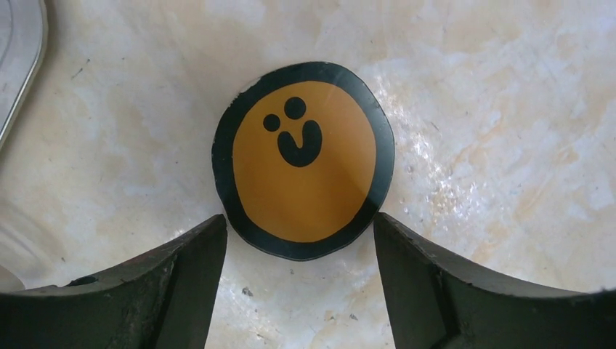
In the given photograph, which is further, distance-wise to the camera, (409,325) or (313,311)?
(313,311)

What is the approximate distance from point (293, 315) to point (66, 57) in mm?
161

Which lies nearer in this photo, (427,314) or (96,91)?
(427,314)

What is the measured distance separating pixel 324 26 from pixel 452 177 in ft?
0.29

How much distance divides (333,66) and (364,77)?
15 millimetres

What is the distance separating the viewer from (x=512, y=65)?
137 mm

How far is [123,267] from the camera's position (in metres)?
0.08

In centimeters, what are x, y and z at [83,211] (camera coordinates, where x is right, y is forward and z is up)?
(-11.0, 15.1, -1.7)

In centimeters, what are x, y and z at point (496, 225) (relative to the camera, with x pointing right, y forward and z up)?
(9.2, 15.2, -2.4)

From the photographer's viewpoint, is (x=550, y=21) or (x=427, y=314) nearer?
(x=427, y=314)

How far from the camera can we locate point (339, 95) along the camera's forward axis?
0.459ft

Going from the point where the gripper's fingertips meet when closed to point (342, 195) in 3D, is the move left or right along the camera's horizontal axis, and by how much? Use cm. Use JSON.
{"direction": "right", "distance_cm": 2.0}

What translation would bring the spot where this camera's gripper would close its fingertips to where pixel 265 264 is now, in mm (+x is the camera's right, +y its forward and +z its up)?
(-17, 8, -23)

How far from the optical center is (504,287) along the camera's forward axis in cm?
6.9

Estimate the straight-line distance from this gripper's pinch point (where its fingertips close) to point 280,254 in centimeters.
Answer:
2.1

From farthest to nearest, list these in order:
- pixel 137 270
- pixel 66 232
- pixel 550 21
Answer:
1. pixel 66 232
2. pixel 550 21
3. pixel 137 270

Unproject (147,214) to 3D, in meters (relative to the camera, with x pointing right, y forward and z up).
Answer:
(-0.078, 0.152, -0.019)

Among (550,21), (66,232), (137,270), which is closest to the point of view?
(137,270)

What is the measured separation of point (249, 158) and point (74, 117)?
82 millimetres

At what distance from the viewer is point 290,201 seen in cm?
15.0

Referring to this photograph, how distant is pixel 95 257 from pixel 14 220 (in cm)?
4.2

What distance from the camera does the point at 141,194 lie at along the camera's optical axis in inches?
5.89

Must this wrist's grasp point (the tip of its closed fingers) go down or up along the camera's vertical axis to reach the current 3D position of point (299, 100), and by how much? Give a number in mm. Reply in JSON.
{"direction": "up", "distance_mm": 54}

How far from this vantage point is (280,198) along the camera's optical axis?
150 millimetres

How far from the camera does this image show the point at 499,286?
2.77 inches

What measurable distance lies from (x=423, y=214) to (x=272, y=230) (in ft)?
0.24

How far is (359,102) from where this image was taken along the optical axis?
5.53 inches
